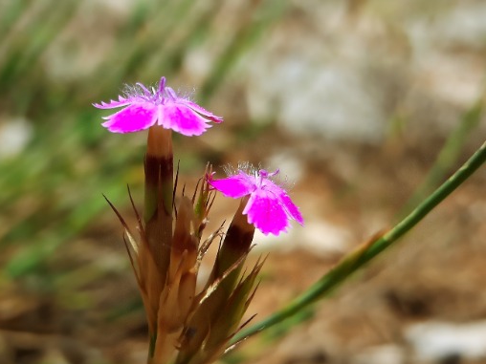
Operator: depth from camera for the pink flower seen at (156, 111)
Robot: The pink flower seen at (156, 111) appears at a camera distance of 0.159 meters.
